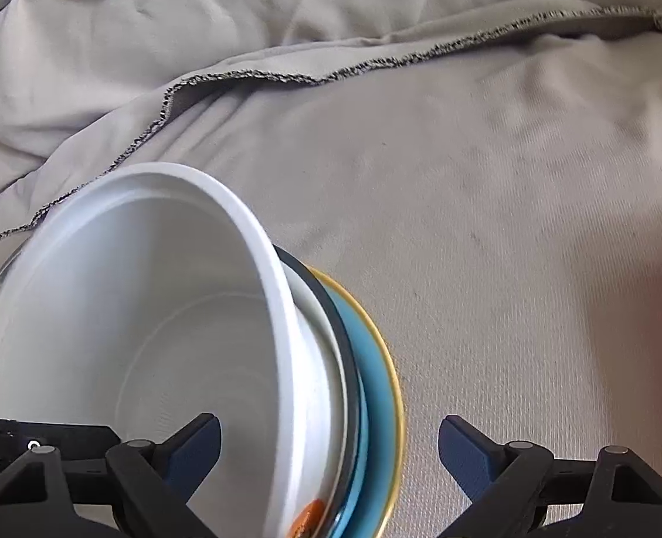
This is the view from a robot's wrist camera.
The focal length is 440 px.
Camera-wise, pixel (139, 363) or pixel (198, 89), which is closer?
Pixel (139, 363).
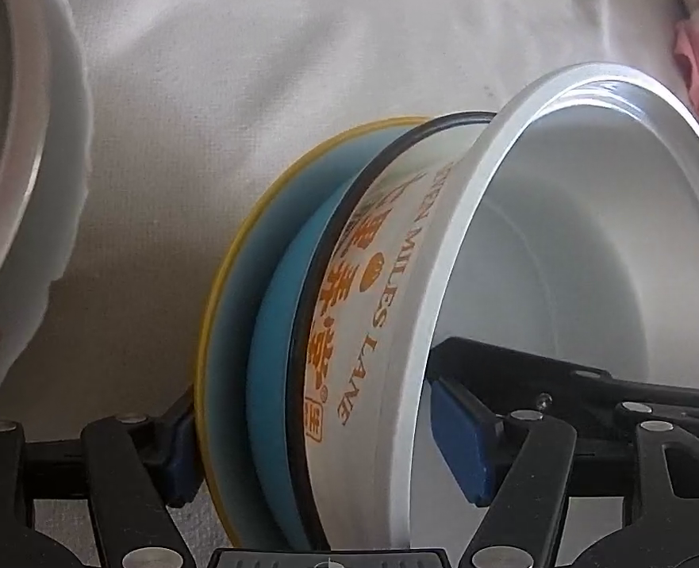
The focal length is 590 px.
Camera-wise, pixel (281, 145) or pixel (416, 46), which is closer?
Pixel (281, 145).
